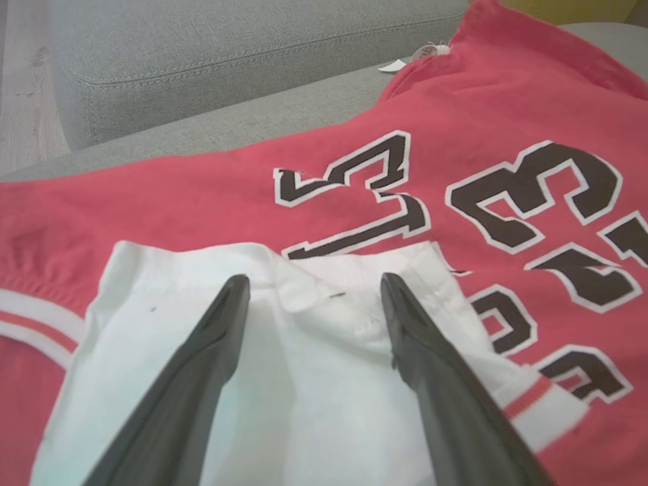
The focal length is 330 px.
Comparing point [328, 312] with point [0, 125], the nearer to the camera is point [328, 312].
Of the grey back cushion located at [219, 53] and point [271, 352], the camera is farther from the grey back cushion located at [219, 53].
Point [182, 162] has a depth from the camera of 13.8 cm.
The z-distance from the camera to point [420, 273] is 11.4 cm.
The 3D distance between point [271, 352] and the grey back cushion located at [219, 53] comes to 33.8 cm.
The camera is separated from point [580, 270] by 11.9 cm.
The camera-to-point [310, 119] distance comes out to 20.9 cm.
